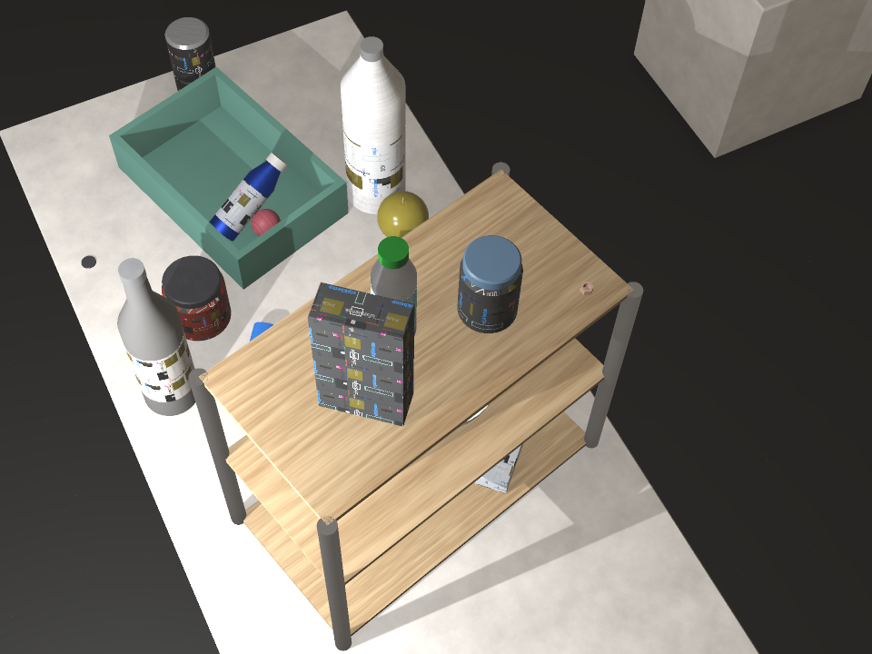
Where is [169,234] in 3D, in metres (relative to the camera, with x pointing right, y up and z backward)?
(-0.392, 0.135, -1.870)

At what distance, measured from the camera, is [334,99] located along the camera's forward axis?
6.598 ft

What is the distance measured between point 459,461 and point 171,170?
2.410ft

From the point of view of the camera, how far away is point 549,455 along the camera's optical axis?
1690 mm

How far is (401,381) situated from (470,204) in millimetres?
306

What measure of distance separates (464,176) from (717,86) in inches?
21.76

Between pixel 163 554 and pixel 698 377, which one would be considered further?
pixel 698 377

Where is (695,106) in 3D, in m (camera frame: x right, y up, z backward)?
(0.556, 0.472, -2.729)

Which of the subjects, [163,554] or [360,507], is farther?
[163,554]

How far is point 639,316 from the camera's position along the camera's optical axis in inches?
99.67

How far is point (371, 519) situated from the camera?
1.44m

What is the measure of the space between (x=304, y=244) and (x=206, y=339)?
0.687ft

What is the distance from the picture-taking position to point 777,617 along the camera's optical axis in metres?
2.22

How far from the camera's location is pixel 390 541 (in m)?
1.43

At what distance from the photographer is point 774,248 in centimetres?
262.4

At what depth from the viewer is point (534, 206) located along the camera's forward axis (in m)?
1.44

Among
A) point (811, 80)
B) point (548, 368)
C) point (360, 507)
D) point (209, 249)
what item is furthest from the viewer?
point (811, 80)
